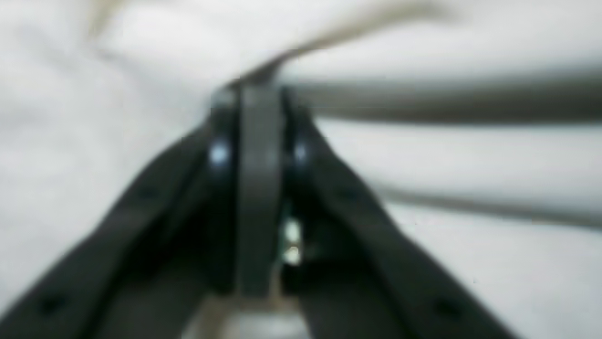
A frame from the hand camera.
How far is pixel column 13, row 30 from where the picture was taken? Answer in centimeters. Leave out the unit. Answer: 12.0
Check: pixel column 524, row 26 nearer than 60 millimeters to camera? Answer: no
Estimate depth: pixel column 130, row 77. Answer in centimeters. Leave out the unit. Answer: 12.2
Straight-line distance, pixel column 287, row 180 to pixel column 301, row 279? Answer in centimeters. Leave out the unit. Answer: 2.0
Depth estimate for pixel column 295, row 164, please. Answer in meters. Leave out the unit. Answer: 0.097
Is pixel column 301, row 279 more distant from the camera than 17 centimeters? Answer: no
